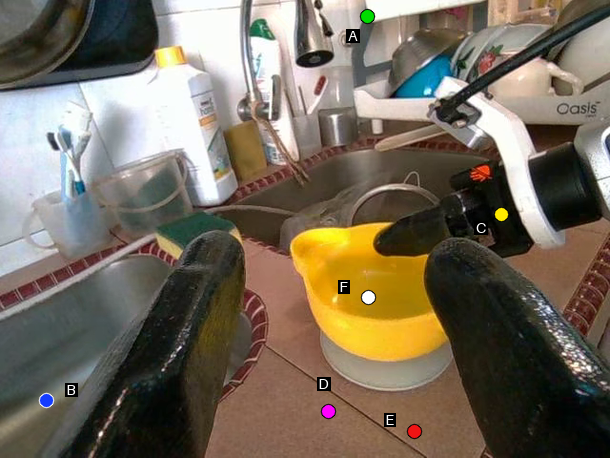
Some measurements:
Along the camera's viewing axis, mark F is 28.0cm out.
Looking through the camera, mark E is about 21.8cm away.
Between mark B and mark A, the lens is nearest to mark B.
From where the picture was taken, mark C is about 22.2cm away.
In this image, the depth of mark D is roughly 23.9cm.
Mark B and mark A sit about 84.7cm from each other.
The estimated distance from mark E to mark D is 5.2cm.
